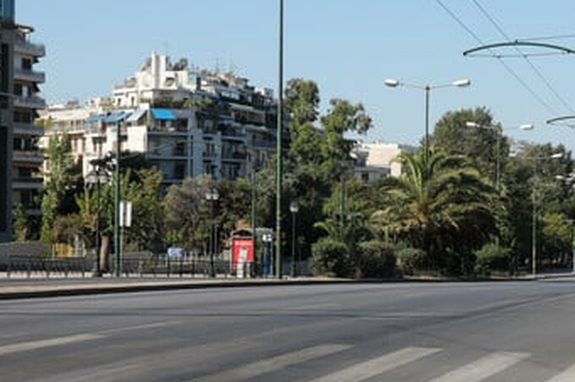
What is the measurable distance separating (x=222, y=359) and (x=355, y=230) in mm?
53292

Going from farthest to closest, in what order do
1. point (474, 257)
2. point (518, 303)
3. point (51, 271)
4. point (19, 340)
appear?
point (474, 257) → point (51, 271) → point (518, 303) → point (19, 340)

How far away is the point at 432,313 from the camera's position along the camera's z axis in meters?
25.6

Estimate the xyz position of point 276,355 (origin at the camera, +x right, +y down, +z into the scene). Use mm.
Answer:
(-136, 2070, 16340)

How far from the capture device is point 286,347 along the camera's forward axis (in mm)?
17365

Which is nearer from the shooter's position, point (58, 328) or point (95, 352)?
point (95, 352)

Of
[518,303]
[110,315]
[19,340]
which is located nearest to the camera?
[19,340]

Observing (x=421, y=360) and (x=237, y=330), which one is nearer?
(x=421, y=360)

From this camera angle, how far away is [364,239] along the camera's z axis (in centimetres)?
7126

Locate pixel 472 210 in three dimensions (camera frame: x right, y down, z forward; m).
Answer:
(10.50, 1.11, 73.21)

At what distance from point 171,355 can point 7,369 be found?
7.57 ft

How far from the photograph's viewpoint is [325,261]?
63.0m

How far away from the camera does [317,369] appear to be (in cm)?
1509

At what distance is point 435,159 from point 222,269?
14.0 metres

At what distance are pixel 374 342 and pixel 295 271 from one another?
173 feet

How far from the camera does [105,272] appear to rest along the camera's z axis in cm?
6445

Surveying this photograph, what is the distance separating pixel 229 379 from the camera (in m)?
14.0

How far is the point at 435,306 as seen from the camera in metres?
28.3

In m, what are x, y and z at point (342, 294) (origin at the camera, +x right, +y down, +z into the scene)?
(1.45, 2.73, 34.11)

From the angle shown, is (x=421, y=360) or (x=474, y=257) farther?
(x=474, y=257)

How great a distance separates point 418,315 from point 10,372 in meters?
12.0

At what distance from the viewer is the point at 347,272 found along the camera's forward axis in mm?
64139

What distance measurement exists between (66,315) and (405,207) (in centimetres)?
5218
